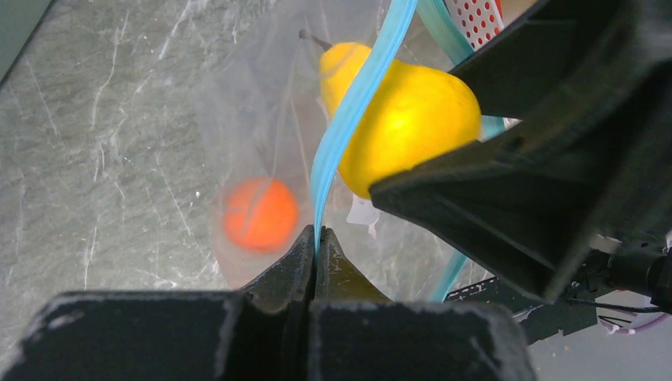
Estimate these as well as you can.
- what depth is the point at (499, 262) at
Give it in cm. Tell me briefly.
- Maybe 13.0 cm.
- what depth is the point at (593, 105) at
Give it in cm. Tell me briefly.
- Maybe 6.9 cm.
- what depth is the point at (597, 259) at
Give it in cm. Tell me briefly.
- Maybe 51.1 cm.
